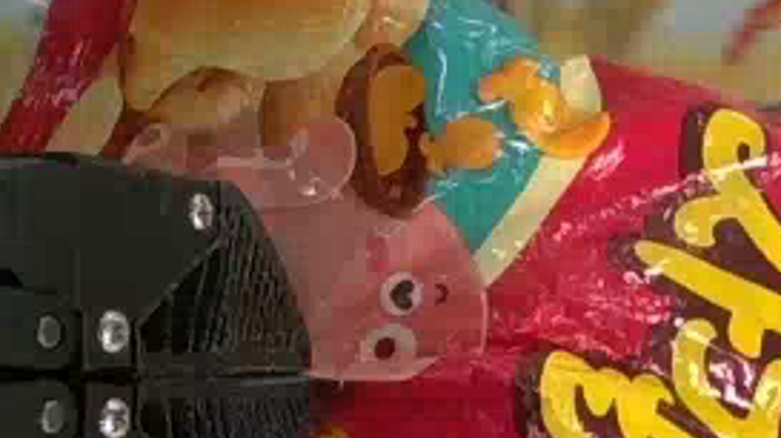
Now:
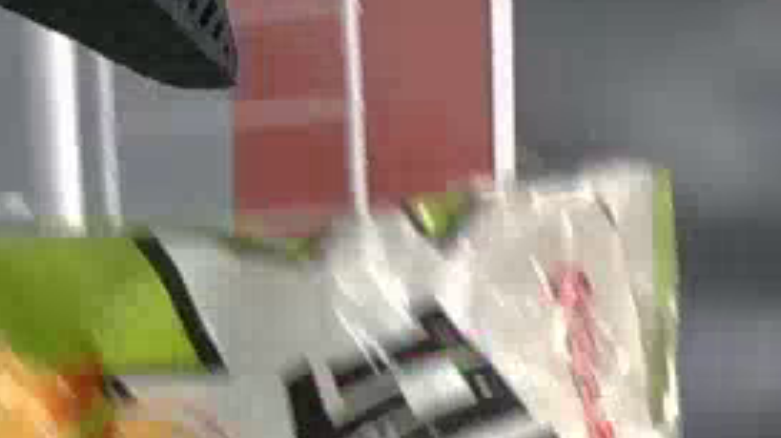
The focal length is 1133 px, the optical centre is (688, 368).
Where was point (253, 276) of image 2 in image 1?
out of view
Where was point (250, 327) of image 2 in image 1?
out of view
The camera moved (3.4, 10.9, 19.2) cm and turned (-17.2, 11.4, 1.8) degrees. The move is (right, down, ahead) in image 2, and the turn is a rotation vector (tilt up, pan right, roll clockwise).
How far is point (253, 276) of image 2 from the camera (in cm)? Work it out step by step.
In image 1: out of view, so can't triangulate
Depth by eye: about 23.4 cm
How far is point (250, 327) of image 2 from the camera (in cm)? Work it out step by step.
In image 1: out of view, so can't triangulate
Depth by eye: about 23.1 cm
